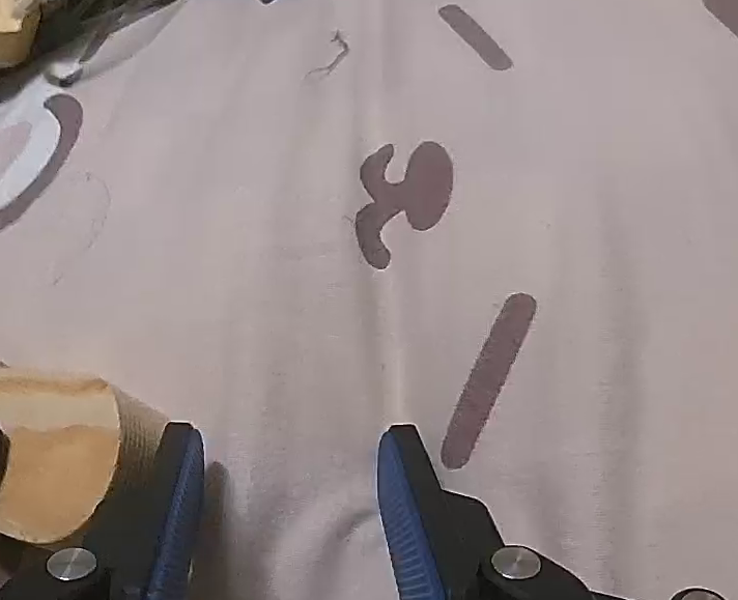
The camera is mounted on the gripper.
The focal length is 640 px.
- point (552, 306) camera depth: 12.5 cm.
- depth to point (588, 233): 13.0 cm.
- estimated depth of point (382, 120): 16.7 cm.
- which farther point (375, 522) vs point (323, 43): Point (323, 43).
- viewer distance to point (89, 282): 17.3 cm.
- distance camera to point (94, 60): 24.9 cm.
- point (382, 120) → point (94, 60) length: 15.9 cm.
